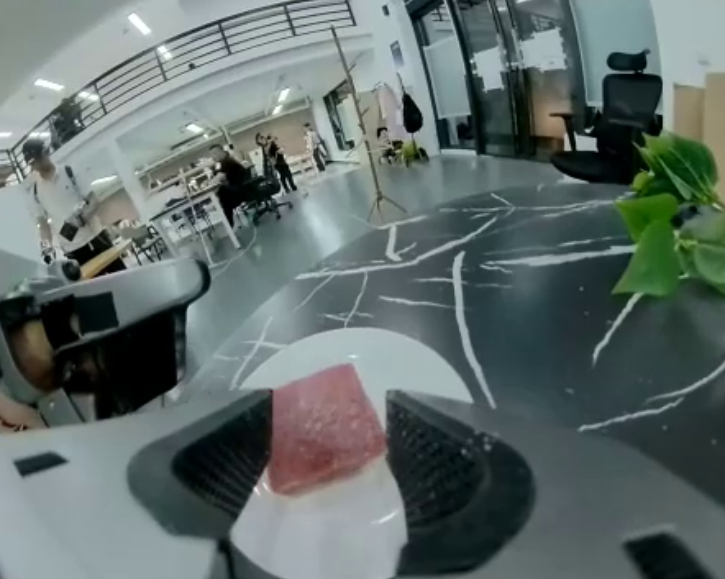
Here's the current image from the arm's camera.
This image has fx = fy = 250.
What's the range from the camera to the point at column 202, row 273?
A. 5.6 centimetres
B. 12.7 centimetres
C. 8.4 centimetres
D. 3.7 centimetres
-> B. 12.7 centimetres
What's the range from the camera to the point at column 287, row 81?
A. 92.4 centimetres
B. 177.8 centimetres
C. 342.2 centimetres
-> C. 342.2 centimetres
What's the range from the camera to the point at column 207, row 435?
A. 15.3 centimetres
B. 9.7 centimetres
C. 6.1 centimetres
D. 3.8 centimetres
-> C. 6.1 centimetres
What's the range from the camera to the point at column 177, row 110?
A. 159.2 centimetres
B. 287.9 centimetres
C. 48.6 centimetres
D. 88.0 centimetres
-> B. 287.9 centimetres
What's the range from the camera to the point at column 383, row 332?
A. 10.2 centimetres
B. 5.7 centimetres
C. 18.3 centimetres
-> C. 18.3 centimetres
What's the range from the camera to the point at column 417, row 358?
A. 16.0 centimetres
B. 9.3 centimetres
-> A. 16.0 centimetres
